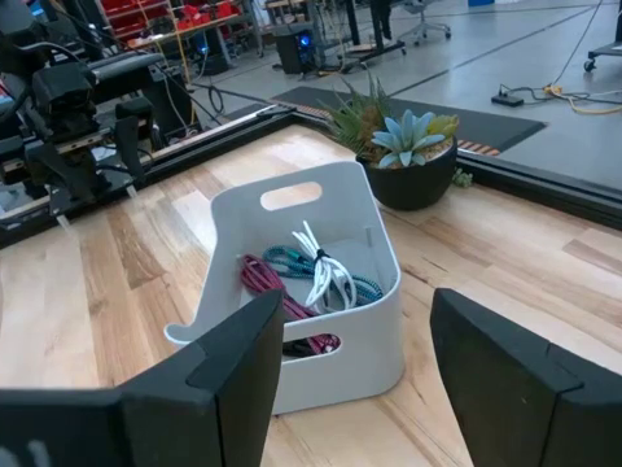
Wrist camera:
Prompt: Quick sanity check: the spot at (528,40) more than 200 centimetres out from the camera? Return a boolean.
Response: True

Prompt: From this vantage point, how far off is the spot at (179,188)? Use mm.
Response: 662 millimetres.

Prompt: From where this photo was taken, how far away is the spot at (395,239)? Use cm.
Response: 40.6 centimetres.

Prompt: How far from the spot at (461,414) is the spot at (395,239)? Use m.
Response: 0.326 metres.

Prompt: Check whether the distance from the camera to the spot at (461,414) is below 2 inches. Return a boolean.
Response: False

